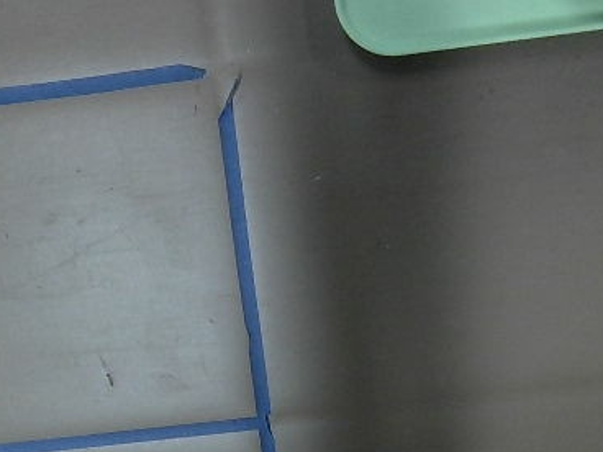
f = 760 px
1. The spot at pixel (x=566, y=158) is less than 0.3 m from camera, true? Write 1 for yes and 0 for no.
0
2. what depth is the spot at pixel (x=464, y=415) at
0.524 m
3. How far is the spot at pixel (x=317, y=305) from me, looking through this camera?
0.501 m
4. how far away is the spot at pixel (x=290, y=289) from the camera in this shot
0.498 m
